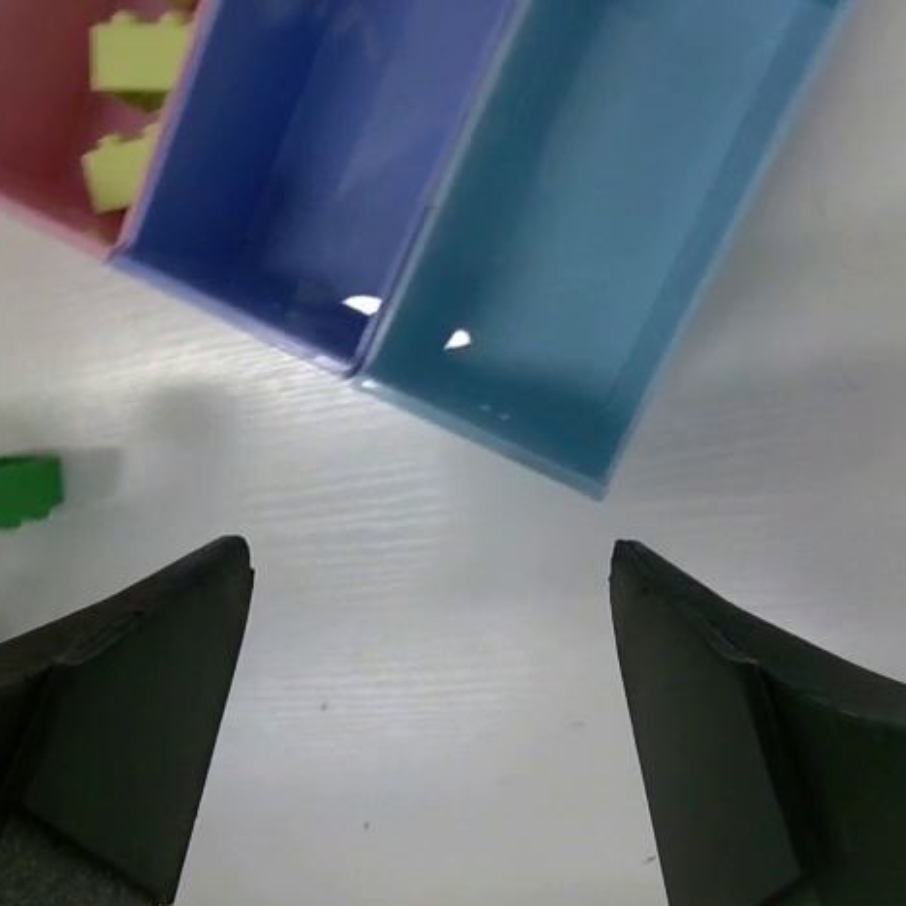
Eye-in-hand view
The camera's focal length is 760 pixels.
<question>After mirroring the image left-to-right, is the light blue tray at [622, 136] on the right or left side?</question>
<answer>Left</answer>
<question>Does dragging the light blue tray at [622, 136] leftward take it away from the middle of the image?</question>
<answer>No</answer>
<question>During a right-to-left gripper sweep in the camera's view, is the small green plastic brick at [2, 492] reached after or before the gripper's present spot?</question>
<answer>After</answer>
